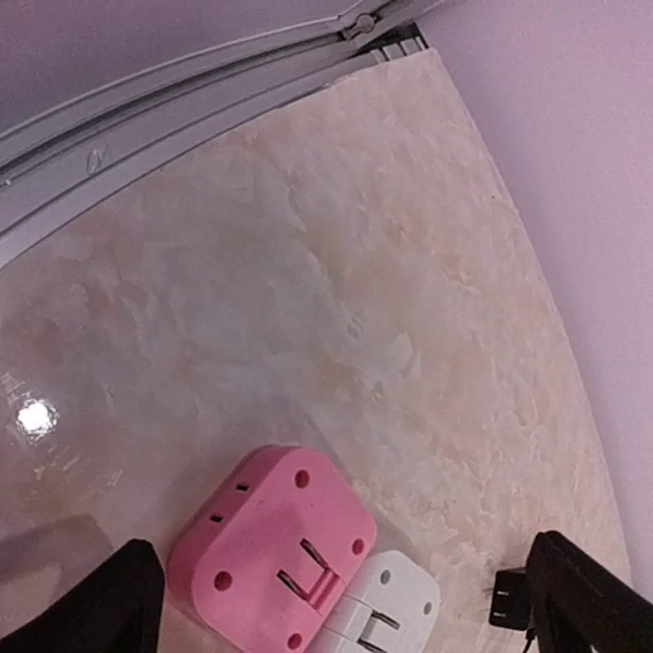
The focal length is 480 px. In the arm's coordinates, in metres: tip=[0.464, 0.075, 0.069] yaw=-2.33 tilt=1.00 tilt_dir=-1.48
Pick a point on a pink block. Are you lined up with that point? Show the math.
Pink block: at (264, 561)
Spot straight below the gripper: (235, 537)
Gap right in the picture: about 0.010 m
Gap up in the picture: about -0.009 m
Picture right, in the arm's axes = (cos(yaw), sin(yaw)) = (cos(-2.33), sin(-2.33)) = (-0.688, -0.725)
Picture up, in the arm's axes = (-sin(yaw), cos(yaw)) = (0.725, -0.688)
Move = gap right * picture right + gap up * picture up = 0.010 * (-0.688, -0.725) + (-0.009) * (0.725, -0.688) = (-0.013, -0.001) m
New position = tip + move = (0.464, 0.075) + (-0.013, -0.001) = (0.451, 0.074) m
Distance to move = sqrt((-0.013)^2 + (-0.001)^2) = 0.013 m
Lined up (within 0.02 m)? 0.013 < 0.02, so yes
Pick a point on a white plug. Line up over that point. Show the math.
White plug: at (385, 612)
Spot straight below the gripper: (235, 537)
Gap right in the picture: about 0.065 m
Gap up in the picture: about -0.041 m
Picture right, in the arm's axes = (cos(yaw), sin(yaw)) = (cos(-2.33), sin(-2.33)) = (-0.688, -0.725)
Picture up, in the arm's axes = (-sin(yaw), cos(yaw)) = (0.725, -0.688)
Move = gap right * picture right + gap up * picture up = 0.065 * (-0.688, -0.725) + (-0.041) * (0.725, -0.688) = (-0.074, -0.019) m
New position = tip + move = (0.464, 0.075) + (-0.074, -0.019) = (0.390, 0.056) m
Distance to move = sqrt((-0.074)^2 + (-0.019)^2) = 0.076 m
Lined up to begin with (within 0.02 m)? 0.076 >= 0.02, so no
